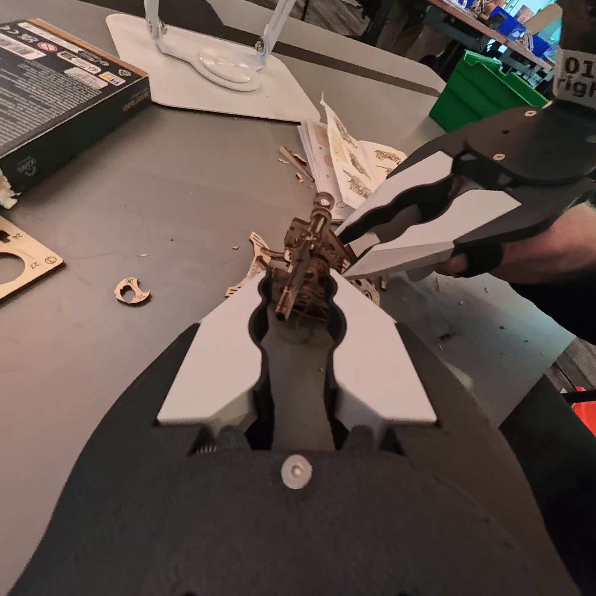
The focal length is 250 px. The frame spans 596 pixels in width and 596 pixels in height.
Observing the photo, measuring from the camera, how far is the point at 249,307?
0.10m

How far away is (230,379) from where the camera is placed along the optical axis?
7.2cm

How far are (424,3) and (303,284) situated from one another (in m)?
2.85

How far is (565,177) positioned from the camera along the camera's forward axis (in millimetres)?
131

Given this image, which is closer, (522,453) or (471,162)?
(471,162)

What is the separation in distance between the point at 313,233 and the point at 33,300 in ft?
0.51

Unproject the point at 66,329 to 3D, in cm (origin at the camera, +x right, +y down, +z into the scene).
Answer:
(-12.4, 1.7, 13.4)

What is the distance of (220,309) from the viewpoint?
10.1cm

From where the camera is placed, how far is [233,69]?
30.7cm

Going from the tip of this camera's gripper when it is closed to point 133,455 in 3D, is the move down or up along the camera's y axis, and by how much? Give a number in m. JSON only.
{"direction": "down", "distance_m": 0.050}

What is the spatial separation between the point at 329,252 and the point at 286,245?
2.7cm

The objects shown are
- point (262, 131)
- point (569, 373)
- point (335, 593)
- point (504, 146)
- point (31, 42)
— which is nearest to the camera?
point (335, 593)

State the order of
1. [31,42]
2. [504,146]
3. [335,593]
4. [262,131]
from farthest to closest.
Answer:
[262,131] → [31,42] → [504,146] → [335,593]

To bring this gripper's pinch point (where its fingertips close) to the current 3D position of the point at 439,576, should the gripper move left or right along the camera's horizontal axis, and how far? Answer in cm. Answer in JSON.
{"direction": "right", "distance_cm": 2.1}

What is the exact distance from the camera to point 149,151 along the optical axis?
213 millimetres

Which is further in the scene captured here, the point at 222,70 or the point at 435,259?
the point at 222,70

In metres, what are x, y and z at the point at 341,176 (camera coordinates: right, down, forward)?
(0.044, -0.123, 0.253)

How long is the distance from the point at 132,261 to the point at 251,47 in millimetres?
418

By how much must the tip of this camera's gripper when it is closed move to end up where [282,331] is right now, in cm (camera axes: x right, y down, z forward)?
(-1.1, 3.9, 2.6)

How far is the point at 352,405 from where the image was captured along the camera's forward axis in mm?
67

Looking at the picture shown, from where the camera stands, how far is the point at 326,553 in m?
0.04

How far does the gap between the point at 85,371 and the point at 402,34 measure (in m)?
3.37

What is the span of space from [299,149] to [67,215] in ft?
0.78

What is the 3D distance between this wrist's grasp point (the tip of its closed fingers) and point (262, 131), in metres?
0.23

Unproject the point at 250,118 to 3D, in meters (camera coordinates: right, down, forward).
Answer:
(-0.056, -0.209, 0.291)

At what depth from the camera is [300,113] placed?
13.08 inches

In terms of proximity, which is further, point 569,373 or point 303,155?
point 569,373
